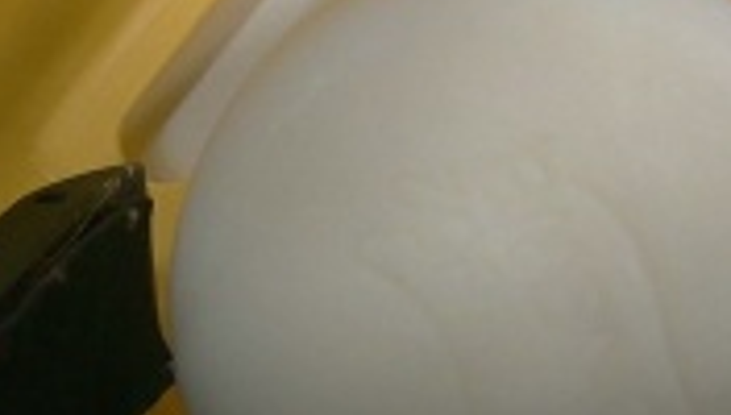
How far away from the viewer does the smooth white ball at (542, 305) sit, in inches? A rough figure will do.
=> Depth: 3 in.
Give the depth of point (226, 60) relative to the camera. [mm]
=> About 117 mm.
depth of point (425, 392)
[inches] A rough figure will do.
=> It's about 3 in away.
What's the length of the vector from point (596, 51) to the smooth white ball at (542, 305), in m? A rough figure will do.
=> My estimate is 0.02 m.
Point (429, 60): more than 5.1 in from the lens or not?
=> no
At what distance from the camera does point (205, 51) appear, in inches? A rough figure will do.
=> Point (205, 51) sits about 5 in away.
